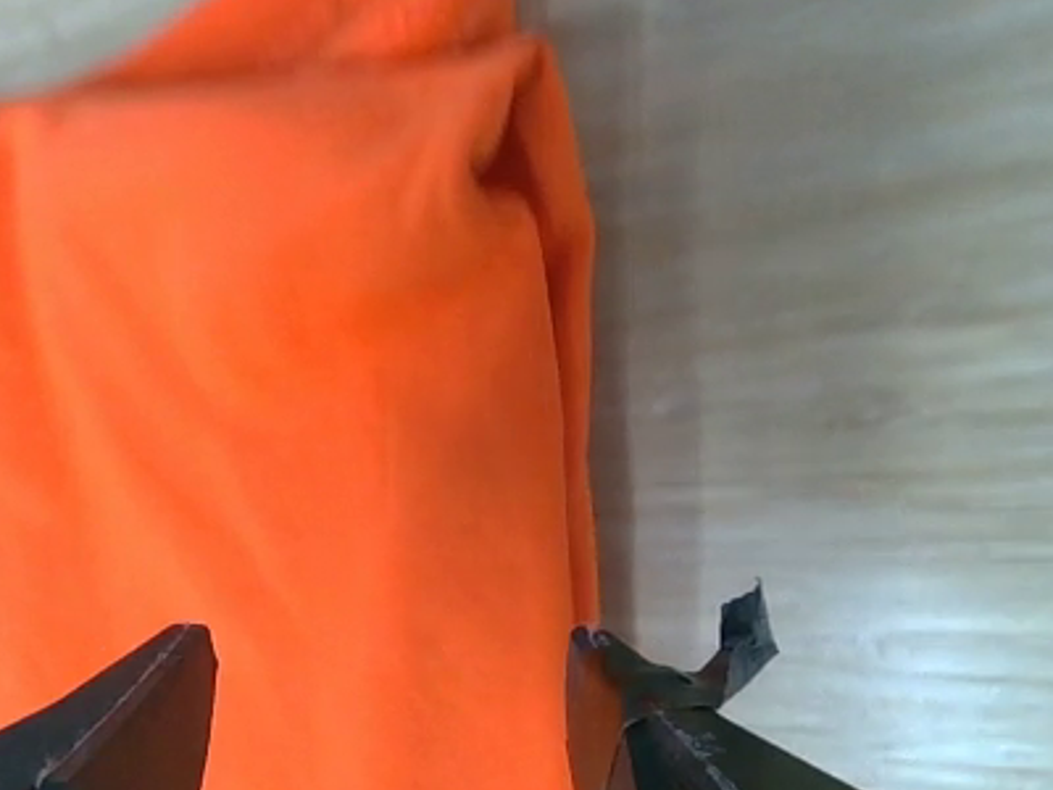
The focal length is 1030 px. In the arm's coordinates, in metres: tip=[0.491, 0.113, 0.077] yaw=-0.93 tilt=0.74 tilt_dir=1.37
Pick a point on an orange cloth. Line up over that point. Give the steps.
Orange cloth: at (204, 333)
Going straight down, the gripper lands at: (500, 565)
Offset right in the image: about -0.058 m
Offset up in the image: about 0.036 m
Image right, in the arm's axes = (cos(yaw), sin(yaw)) = (cos(-0.93), sin(-0.93)) = (0.598, -0.802)
Image up, in the arm's axes = (-sin(yaw), cos(yaw)) = (0.802, 0.598)
Move = offset right * image right + offset up * image up = -0.058 * (0.598, -0.802) + 0.036 * (0.802, 0.598) = (-0.006, 0.068) m
New position = tip + move = (0.491, 0.113) + (-0.006, 0.068) = (0.485, 0.181) m
Distance to move = sqrt((-0.006)^2 + 0.068^2) = 0.068 m
Lined up before moving (within 0.02 m)? 0.068 >= 0.02, so no
